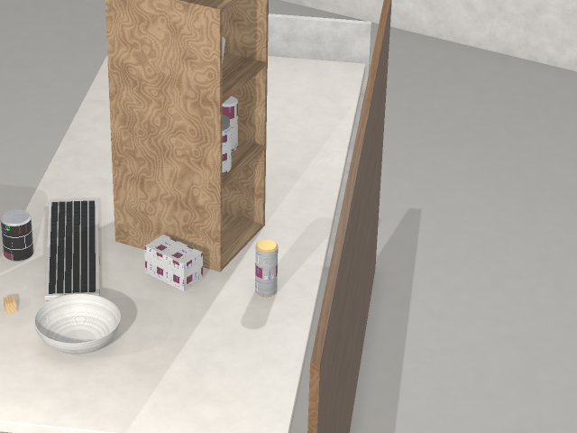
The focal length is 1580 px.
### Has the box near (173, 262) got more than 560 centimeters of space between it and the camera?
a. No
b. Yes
a.

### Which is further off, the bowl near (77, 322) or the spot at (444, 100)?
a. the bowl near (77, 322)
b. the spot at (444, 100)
b.

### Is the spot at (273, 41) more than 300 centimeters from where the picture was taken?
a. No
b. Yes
b.

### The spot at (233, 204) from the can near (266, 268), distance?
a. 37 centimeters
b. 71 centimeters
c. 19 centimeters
a.

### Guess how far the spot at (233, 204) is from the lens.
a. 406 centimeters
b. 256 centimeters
a.

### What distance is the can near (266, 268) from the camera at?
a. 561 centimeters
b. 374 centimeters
b.

